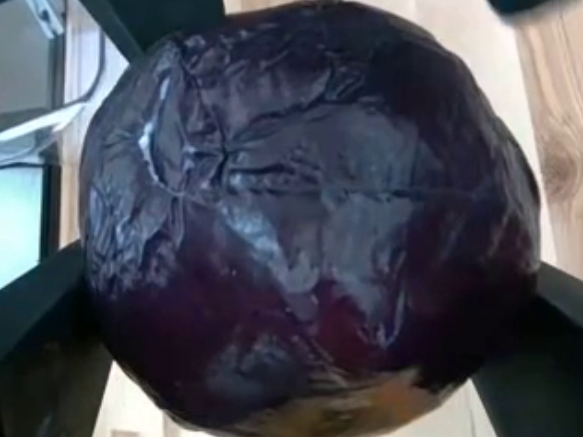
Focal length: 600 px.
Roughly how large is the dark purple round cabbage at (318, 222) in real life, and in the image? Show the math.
Real size ≈ 5.8 cm
Opposite edges: (89, 286), (526, 164)
Apparent size = √((526 - 89)² + (286 - 164)²) = 454 px
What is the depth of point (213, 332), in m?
0.067
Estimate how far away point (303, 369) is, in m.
0.064
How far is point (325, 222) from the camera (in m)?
0.064
